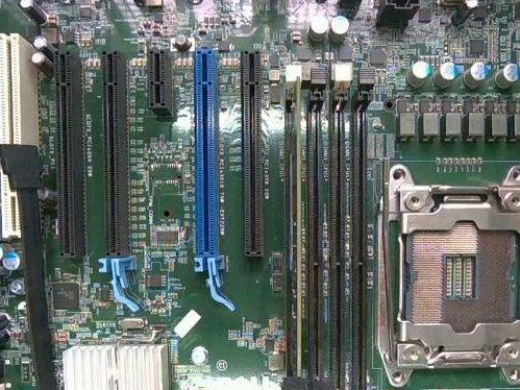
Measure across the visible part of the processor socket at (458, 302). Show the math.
Physical size ≈ 8.3 cm
Opposite edges: (457, 187), (460, 367)
Apparent size = √((460 − 457)² + (367 − 187)²) = 180 px
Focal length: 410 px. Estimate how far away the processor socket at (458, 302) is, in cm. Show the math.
Depth = focal length × physical size / apparent size = 410 × 8.3 / 180 = 18.9 cm
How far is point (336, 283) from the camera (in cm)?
18.9
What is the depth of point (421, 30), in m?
0.188
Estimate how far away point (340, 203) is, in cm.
18.8
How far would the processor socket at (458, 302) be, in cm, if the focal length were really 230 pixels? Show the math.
Depth = focal length × physical size / apparent size = 230 × 8.3 / 180 = 10.6 cm
